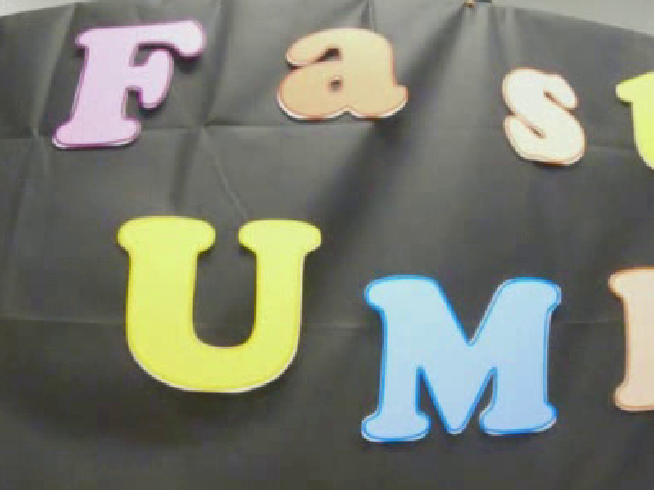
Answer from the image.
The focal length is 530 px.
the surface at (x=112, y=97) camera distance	0.95 m
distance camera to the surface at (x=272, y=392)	0.84 m
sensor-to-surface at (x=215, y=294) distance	0.88 m
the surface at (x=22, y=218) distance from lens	0.88 m
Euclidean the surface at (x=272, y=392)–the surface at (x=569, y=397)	0.54 m
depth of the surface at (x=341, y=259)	0.90 m
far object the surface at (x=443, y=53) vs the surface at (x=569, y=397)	the surface at (x=443, y=53)
